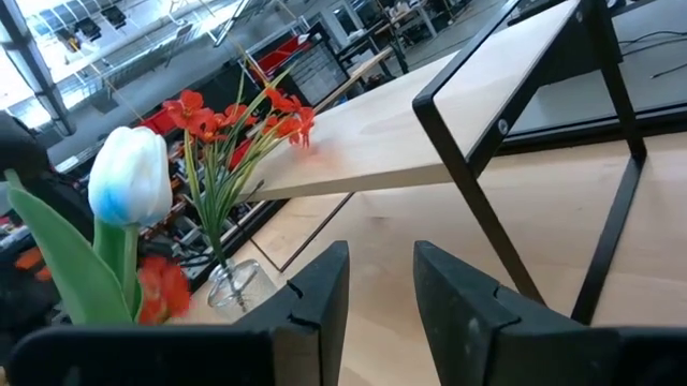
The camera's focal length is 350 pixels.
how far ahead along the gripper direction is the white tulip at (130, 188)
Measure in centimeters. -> around 4.5 cm
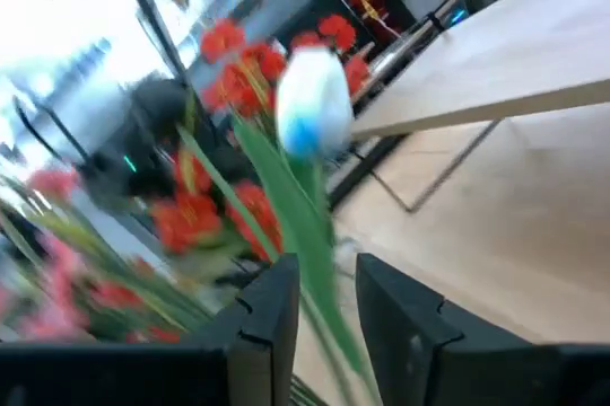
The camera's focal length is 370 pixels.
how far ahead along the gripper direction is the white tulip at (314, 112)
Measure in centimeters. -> around 5.8 cm
